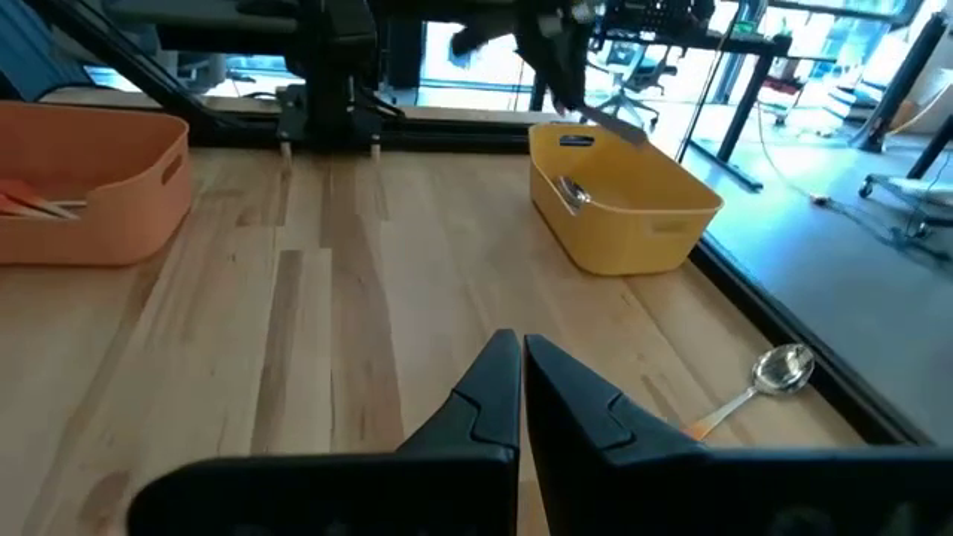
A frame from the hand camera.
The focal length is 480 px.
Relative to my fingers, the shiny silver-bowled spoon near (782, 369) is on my right.
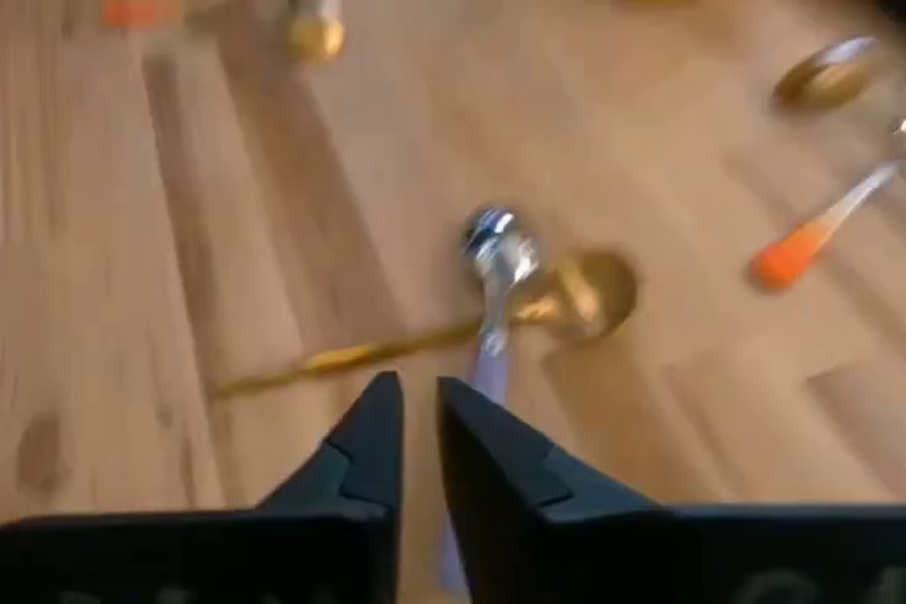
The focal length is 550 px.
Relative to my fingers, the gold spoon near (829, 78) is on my right.
